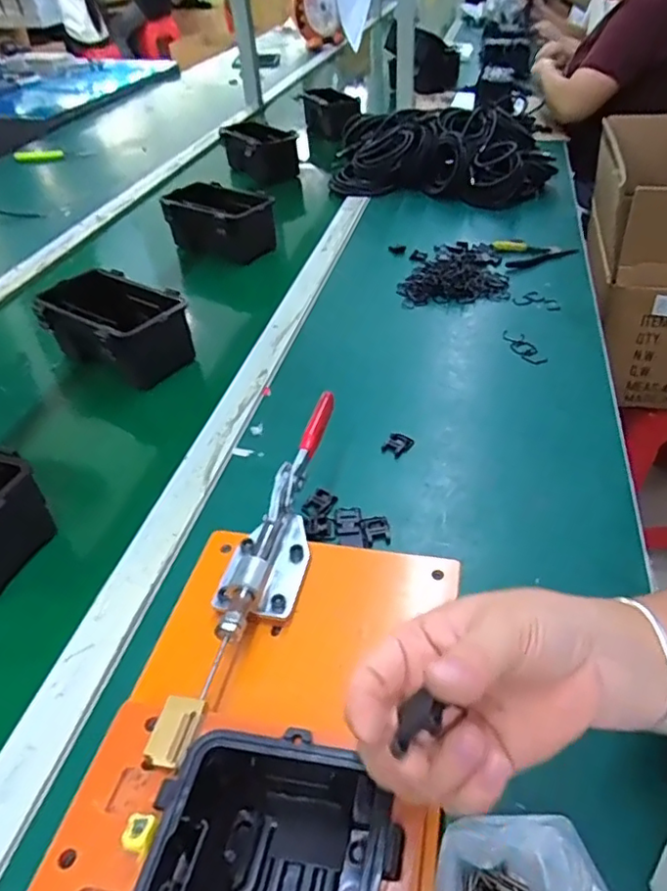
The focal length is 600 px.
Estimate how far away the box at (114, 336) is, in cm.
72.6
